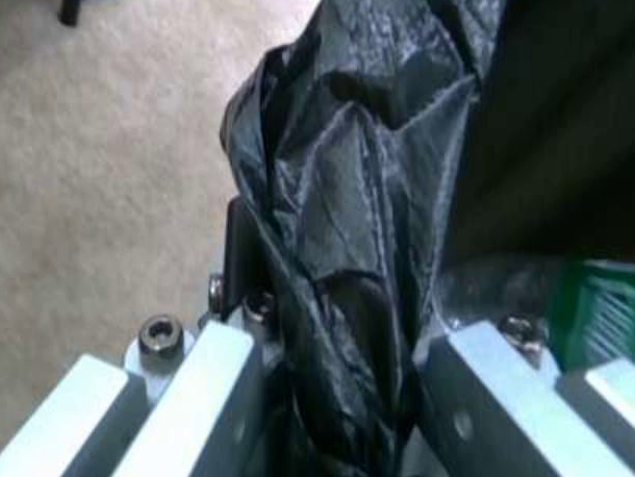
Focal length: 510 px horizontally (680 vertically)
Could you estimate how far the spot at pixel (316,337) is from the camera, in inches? Roughly 3.7 in.
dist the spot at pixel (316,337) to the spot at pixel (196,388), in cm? Around 2.4 cm.
